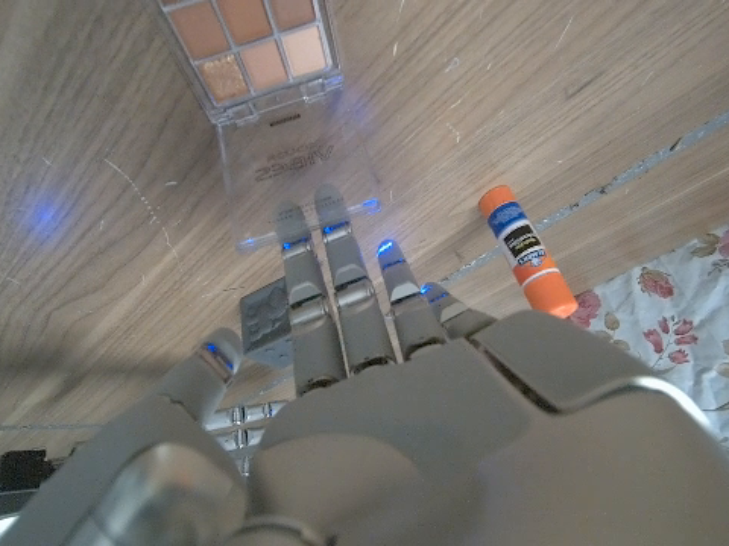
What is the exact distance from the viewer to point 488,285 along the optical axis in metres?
0.432

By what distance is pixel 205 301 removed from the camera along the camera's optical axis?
1.000 ft

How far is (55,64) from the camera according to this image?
0.144m

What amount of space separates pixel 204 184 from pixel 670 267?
59.6 centimetres

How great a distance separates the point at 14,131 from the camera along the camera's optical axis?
0.160 m

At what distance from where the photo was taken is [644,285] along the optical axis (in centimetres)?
49.1

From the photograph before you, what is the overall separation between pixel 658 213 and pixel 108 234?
0.524 m

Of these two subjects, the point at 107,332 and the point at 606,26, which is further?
the point at 107,332

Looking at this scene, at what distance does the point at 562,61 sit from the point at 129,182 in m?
0.260

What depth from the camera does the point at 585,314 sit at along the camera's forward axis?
0.527 m

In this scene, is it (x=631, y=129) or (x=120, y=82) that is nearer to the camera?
(x=120, y=82)

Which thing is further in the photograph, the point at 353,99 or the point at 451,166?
the point at 451,166

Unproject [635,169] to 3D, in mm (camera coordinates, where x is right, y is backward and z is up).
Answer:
(241, -307, 85)

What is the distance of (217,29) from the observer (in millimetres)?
144

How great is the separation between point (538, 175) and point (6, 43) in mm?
319

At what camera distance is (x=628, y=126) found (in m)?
0.261

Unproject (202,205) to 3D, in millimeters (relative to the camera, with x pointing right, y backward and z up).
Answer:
(-105, -221, 40)
